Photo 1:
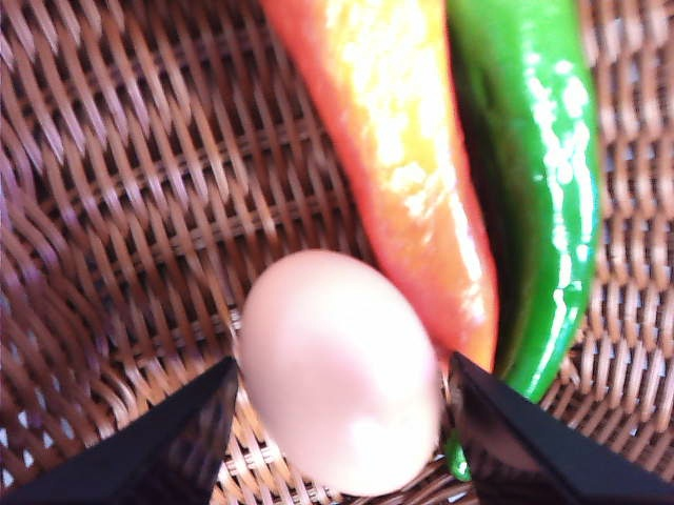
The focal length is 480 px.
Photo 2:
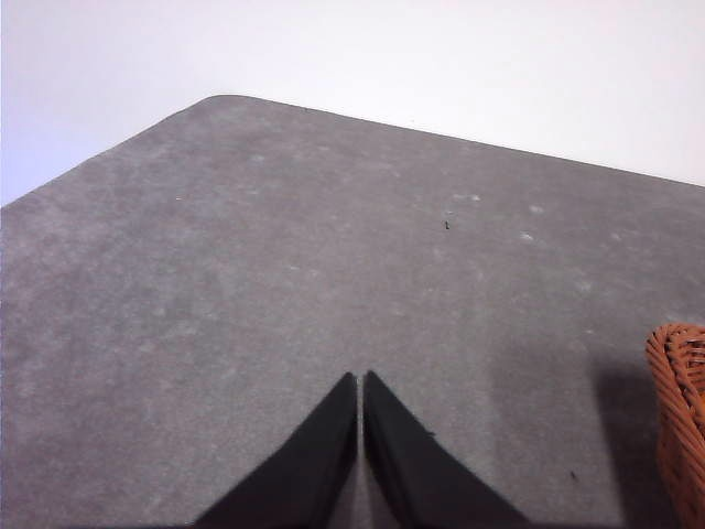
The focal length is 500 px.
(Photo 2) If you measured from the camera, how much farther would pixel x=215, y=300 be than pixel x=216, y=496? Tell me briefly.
11.5 cm behind.
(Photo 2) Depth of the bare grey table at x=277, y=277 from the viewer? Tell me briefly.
It's roughly 37.1 cm from the lens.
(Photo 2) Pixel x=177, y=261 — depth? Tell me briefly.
Estimated at 36.8 cm.
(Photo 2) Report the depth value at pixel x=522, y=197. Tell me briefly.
I'd say 57.5 cm.
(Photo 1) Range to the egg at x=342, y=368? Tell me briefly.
Close to 10.2 cm.
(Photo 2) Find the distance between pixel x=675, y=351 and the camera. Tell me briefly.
I'd estimate 25.0 cm.
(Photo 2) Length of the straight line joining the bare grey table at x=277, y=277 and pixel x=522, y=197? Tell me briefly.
Best guess: 33.0 cm.
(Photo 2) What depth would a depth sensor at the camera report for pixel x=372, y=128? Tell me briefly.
Roughly 71.1 cm from the viewpoint.
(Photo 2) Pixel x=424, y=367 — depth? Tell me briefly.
Close to 31.5 cm.
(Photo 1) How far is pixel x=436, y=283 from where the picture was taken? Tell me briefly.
That's 11.8 cm.
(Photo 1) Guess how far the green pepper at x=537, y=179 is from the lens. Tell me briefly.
12.1 cm from the camera.
